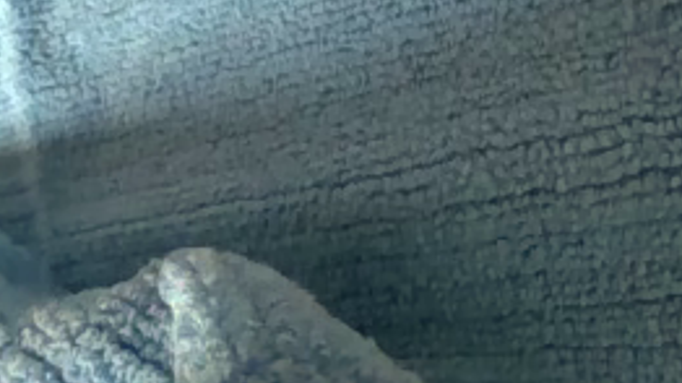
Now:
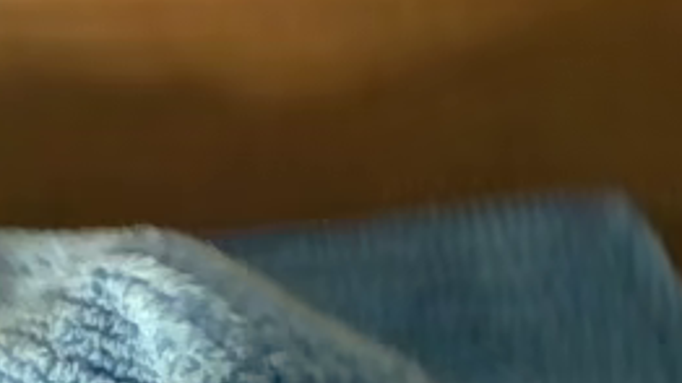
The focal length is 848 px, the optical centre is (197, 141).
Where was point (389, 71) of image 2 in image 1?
out of view
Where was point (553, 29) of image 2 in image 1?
out of view
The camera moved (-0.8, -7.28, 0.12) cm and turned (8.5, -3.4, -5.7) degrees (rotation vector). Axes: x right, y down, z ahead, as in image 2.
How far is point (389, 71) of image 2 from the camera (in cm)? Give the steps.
Match in image 1: out of view, so can't triangulate
Estimated depth ≈ 18.0 cm
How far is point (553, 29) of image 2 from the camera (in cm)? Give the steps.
Match in image 1: out of view, so can't triangulate
Estimated depth ≈ 15.7 cm
